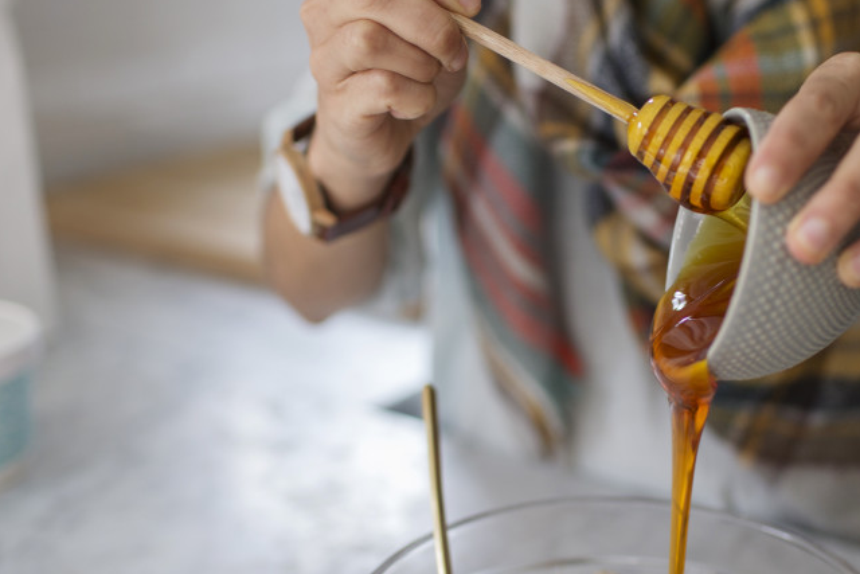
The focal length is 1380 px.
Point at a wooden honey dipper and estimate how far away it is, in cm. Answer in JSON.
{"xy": [653, 131], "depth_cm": 44.9}
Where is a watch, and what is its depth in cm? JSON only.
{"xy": [315, 194], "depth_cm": 65.8}
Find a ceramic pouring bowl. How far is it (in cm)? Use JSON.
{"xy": [777, 281], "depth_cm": 40.8}
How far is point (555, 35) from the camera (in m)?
0.713
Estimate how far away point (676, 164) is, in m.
0.443
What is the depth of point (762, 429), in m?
0.766
